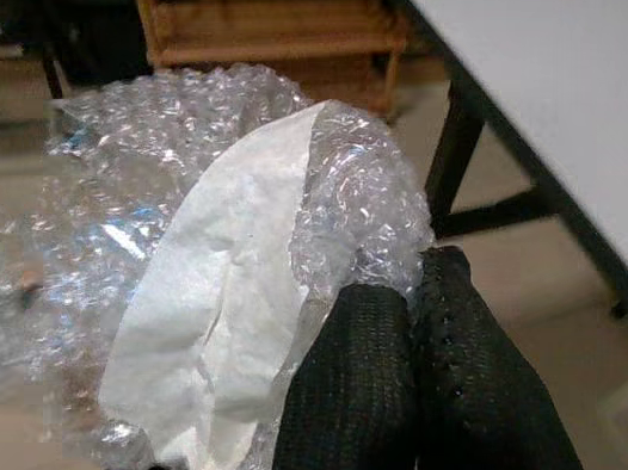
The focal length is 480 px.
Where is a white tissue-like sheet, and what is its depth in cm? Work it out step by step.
Pixel: (202, 345)
Edges: (155, 456), (295, 114)
Size in pixels = sqrt((295 - 155)^2 + (456 - 114)^2) = 370 px
True size ≈ 8.8 cm
Depth = focal length * true size / size in pixels = 480 * 8.8 / 370 = 11.4 cm
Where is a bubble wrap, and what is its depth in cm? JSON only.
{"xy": [363, 232], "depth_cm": 9.3}
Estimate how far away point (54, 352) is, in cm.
12.0
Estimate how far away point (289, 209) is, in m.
0.101
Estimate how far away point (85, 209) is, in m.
0.121
